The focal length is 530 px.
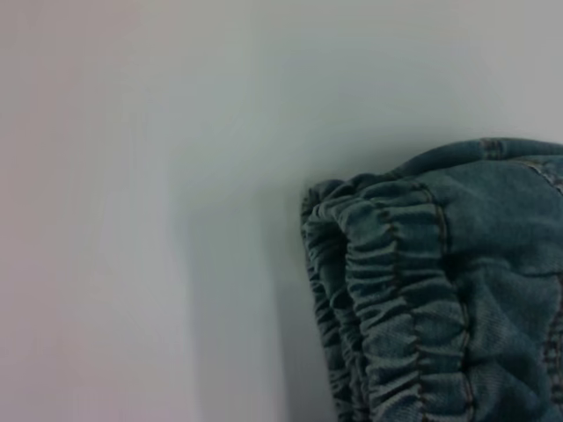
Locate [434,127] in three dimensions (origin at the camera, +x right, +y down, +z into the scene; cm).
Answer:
(8.1, -4.4, 27.5)

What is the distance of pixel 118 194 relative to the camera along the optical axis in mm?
201

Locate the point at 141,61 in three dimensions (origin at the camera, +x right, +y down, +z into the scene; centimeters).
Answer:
(-5.6, -6.4, 22.7)

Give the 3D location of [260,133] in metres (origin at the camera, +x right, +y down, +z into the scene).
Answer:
(-0.006, -0.035, 0.234)

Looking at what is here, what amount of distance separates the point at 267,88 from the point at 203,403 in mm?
138

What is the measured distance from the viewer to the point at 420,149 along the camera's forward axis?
0.27 meters

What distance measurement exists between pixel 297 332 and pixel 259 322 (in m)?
0.02

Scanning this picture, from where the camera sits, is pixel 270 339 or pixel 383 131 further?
pixel 383 131

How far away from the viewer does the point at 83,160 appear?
0.20 m

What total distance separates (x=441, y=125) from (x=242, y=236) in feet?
0.42

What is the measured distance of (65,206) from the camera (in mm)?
193

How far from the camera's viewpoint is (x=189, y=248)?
203 mm

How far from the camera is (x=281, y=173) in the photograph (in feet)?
0.76

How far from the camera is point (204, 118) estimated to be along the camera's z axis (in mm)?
227

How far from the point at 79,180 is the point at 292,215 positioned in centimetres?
8.5

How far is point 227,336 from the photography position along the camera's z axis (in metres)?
0.20

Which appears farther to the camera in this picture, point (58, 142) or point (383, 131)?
point (383, 131)

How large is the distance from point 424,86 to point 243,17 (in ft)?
0.33

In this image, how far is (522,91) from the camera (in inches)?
12.33

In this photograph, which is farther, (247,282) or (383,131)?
(383,131)

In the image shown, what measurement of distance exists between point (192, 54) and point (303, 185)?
76 millimetres
